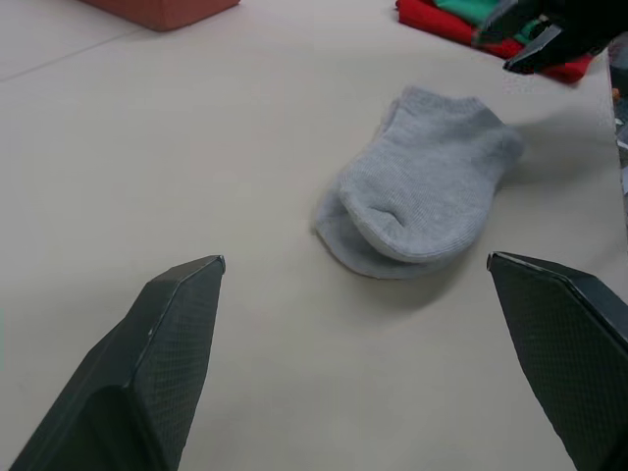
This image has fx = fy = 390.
The spot at (418, 277) sits 18 cm from the camera.
For the spot at (559, 266) versus the spot at (373, 249), closer to the camera is the spot at (559, 266).
Of the spot at (388, 309) and the spot at (496, 158), the lower depth value goes to the spot at (388, 309).
